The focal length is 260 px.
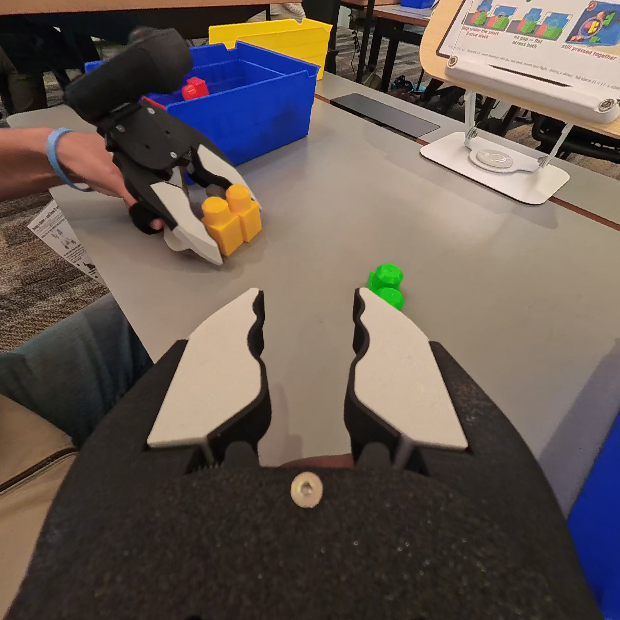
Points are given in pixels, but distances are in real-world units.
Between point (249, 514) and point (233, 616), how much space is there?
12 millimetres

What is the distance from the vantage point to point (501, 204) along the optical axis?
402 millimetres

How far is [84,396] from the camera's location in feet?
1.25

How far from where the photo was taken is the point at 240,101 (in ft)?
1.19

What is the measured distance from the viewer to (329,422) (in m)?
0.21

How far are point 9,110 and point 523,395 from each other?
2.32 meters

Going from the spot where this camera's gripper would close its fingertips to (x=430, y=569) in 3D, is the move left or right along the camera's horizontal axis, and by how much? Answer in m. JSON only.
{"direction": "right", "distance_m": 0.019}

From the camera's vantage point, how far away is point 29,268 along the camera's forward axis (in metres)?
1.24

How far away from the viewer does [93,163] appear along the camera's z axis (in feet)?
0.85

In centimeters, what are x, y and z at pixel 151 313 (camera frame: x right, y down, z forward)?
(-15.8, 0.3, 25.9)

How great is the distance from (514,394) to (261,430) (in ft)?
0.82

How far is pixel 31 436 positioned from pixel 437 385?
421 millimetres

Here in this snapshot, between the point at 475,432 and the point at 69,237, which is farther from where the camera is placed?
the point at 69,237

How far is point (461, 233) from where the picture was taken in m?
0.36

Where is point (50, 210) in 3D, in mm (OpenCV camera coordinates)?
(-632, -242, 634)

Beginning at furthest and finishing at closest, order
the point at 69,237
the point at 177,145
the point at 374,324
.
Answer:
1. the point at 69,237
2. the point at 177,145
3. the point at 374,324

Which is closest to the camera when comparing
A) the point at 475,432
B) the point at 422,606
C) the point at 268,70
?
the point at 422,606

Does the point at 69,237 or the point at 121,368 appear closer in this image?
the point at 121,368

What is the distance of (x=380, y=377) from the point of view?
0.08m

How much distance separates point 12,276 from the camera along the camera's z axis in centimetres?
120.4

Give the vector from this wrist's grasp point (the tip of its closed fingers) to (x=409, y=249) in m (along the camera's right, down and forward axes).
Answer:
(0.128, -0.068, 0.189)

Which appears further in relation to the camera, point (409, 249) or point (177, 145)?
point (409, 249)

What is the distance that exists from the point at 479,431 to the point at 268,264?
0.888 feet

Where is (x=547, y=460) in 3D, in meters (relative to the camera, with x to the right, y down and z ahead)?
(0.181, 0.115, 0.199)

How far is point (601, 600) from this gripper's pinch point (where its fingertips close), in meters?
0.20

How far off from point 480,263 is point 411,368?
313 mm

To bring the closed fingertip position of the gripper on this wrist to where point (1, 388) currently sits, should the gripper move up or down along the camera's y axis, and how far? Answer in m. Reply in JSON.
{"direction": "down", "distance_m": 0.113}
